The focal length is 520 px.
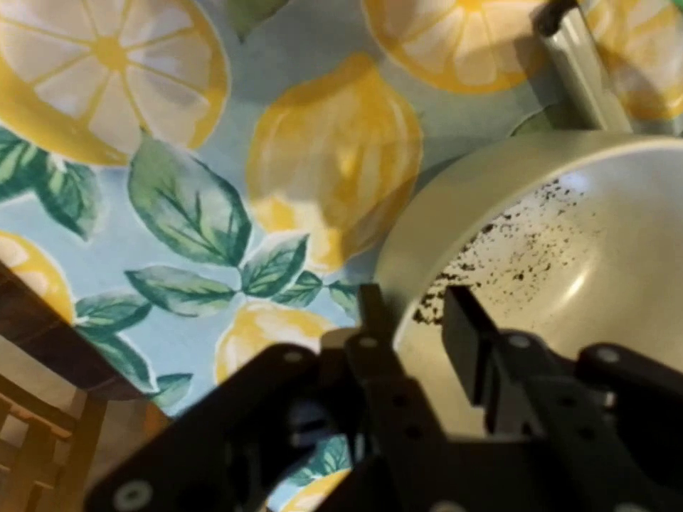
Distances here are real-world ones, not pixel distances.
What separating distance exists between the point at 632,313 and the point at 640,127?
0.076m

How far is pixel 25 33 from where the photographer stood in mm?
160

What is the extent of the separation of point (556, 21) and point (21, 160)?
19.5cm

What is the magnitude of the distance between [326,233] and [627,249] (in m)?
0.123

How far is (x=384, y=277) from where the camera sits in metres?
0.177

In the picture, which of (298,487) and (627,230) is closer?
(627,230)

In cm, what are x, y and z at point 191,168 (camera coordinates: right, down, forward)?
(-5.7, -3.3, 19.5)

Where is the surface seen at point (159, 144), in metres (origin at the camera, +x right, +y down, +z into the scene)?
(-0.066, -0.041, 0.188)

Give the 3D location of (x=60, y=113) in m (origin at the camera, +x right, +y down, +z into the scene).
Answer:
(-0.096, -0.049, 0.174)

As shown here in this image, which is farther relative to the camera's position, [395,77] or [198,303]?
[198,303]

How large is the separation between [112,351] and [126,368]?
0.48 inches

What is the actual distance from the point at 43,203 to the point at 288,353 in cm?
12.9

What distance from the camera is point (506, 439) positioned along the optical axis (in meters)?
0.097

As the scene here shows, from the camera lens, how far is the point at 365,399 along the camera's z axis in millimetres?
100

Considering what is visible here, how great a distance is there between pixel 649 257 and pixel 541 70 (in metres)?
0.084

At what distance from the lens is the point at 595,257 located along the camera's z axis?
0.738ft

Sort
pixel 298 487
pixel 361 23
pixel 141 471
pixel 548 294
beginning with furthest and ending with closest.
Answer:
pixel 298 487
pixel 548 294
pixel 361 23
pixel 141 471

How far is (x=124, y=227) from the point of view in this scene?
20.2cm

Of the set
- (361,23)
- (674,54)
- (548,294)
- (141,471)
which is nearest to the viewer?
(141,471)

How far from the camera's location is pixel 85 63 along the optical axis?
0.551 ft

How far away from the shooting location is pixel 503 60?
7.78 inches

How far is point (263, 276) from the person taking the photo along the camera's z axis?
0.749 feet

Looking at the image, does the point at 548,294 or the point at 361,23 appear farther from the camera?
the point at 548,294
